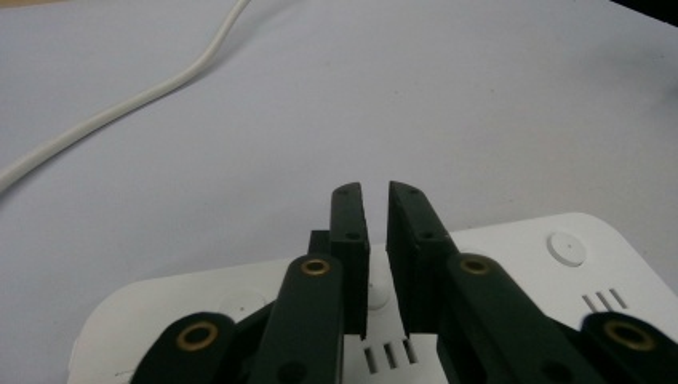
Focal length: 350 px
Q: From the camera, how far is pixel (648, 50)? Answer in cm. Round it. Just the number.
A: 35
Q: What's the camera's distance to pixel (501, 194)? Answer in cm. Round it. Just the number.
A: 20
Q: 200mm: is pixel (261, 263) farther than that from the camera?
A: no
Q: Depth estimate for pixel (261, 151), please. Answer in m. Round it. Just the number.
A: 0.20
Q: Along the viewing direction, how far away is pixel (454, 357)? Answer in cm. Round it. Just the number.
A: 7
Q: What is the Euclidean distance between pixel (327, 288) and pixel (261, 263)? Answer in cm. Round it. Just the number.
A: 6
